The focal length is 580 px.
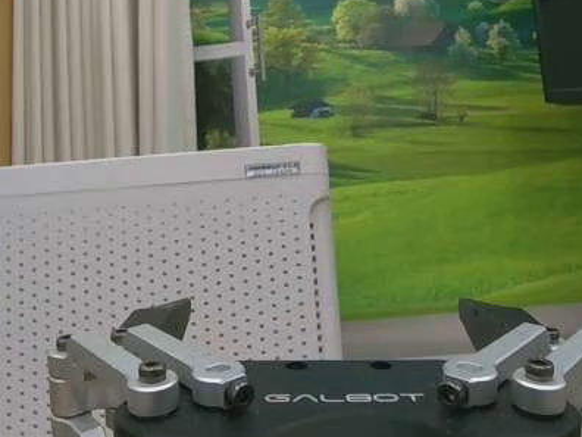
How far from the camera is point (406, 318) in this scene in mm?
1227

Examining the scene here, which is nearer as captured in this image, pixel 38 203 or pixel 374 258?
pixel 38 203

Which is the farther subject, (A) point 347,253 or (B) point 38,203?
(A) point 347,253

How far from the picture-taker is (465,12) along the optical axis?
1.260 metres

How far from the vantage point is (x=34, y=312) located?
744mm

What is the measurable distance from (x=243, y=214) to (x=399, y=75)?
679 millimetres

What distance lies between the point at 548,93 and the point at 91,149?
85.0cm

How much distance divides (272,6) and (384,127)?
377 mm

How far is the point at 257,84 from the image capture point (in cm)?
128.1

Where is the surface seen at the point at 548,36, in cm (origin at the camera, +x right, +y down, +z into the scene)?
(44.6, -31.5, 97.4)

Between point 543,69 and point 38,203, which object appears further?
point 543,69

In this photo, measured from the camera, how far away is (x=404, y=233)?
1238 millimetres

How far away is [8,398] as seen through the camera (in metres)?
0.739

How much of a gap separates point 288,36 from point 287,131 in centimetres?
22.1

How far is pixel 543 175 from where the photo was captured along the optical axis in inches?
48.29

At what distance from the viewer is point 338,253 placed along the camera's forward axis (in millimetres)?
1245

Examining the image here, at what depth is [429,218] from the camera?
1.237 meters

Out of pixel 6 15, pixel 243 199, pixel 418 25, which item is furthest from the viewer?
pixel 418 25

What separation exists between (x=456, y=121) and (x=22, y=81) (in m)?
0.906

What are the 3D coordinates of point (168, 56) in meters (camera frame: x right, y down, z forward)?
(-0.248, -0.327, 1.150)

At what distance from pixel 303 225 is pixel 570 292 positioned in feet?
2.475

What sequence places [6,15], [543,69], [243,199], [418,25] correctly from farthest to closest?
[418,25]
[6,15]
[543,69]
[243,199]

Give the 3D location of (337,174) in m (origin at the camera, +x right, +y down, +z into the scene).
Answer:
(0.100, -0.097, 1.256)
